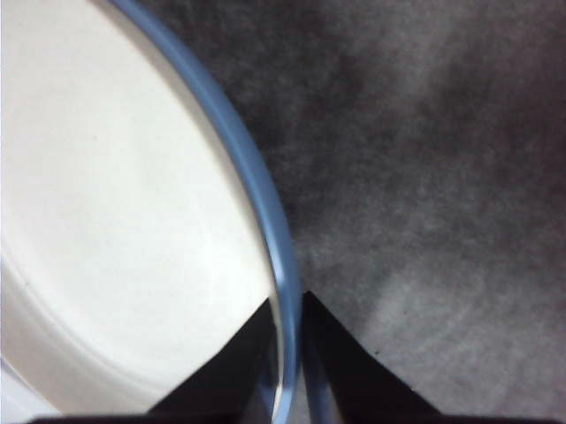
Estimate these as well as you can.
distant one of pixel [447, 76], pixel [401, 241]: pixel [401, 241]
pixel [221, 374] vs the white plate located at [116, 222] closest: pixel [221, 374]
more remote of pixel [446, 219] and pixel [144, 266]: pixel [144, 266]
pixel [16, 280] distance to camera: 7.9 inches
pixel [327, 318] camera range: 4.0 inches
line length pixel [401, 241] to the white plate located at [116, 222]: 4.3 inches
